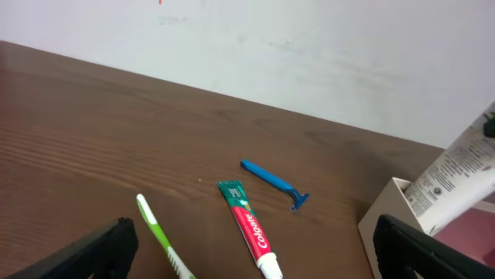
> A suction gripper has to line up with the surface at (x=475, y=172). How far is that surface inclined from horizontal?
89 degrees
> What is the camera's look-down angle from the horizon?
31 degrees
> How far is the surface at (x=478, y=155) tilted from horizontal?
85 degrees
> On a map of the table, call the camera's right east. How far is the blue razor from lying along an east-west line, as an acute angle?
31 degrees
